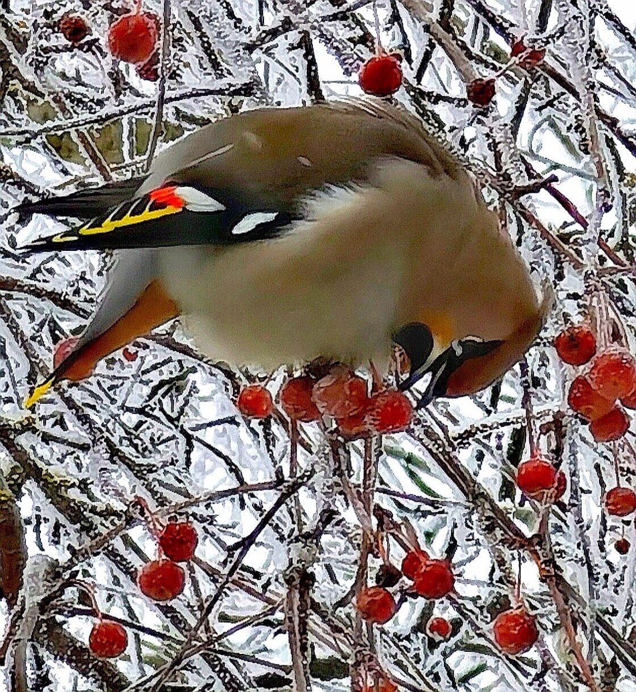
The vector from the spot at pixel <79, 527> to the waxwing bird at pixel <308, 248> has a length of 14.9 centimetres.
The 3D distance between the spot at pixel <203, 27> and the spot at pixel <608, 412> comes to 17.6 centimetres.
In the comparison between the spot at pixel <79, 527> and the spot at pixel <608, 412>, the closer to the camera is the spot at pixel <608, 412>.
The waxwing bird is at a depth of 52.1 centimetres.
